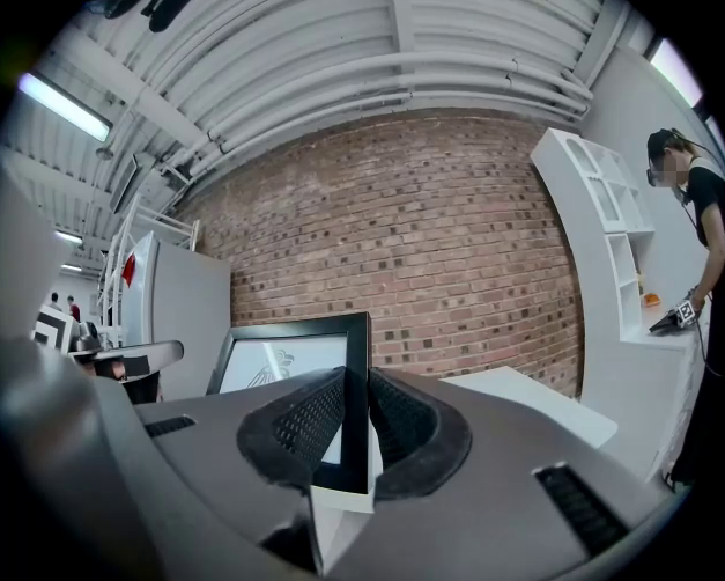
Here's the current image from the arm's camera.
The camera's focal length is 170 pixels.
From the viewpoint of this photo, the point at (x=362, y=213) is 90.0 centimeters away.
Subtracting the depth of the point at (x=437, y=384) from that of the point at (x=310, y=292) gives 82.8 centimeters.
From the viewpoint of this photo, the point at (x=408, y=192) is 86.3 centimeters away.
As for the point at (x=476, y=245) and the point at (x=326, y=351), the farther away is the point at (x=476, y=245).
Going straight from the point at (x=310, y=292) to the point at (x=476, y=245) covers 89.3 centimeters.
Relative to the camera, the point at (x=244, y=184) sits at a depth of 112.3 centimeters.
Straight-line distance, the point at (x=437, y=384) to the point at (x=362, y=213): 94.1 centimeters.
